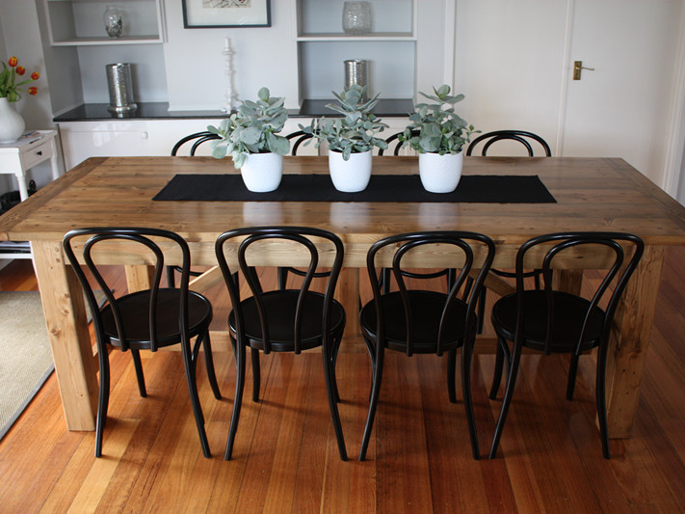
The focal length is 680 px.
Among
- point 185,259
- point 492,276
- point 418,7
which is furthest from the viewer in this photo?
point 418,7

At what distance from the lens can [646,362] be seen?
302 cm

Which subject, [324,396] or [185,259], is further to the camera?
[324,396]

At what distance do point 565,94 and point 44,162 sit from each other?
11.4ft

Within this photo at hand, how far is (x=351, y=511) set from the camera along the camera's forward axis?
217cm

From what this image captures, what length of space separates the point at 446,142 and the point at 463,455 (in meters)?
1.16

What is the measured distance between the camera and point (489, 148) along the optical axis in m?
4.68

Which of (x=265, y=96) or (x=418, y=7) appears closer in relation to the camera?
(x=265, y=96)

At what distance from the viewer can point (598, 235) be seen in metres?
2.07

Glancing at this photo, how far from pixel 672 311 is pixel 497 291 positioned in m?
1.25

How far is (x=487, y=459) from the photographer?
2.41 meters

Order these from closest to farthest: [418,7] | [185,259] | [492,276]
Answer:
1. [185,259]
2. [492,276]
3. [418,7]

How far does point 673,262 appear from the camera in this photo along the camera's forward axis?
4.05 metres

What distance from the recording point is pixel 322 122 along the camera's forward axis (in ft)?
8.46

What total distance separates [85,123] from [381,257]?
112 inches

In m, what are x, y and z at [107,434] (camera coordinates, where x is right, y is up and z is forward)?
(-0.89, -0.67, 2.58)

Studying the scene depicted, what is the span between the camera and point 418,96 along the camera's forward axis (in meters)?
4.52

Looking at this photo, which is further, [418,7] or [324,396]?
[418,7]

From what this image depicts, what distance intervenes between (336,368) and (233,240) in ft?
3.05

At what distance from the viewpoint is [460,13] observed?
4.34m

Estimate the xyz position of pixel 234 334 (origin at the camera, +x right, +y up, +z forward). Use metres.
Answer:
(-0.39, -0.28, 2.47)

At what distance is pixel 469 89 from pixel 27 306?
3008 millimetres

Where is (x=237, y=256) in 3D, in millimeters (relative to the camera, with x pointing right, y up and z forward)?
(-359, 3, 2326)
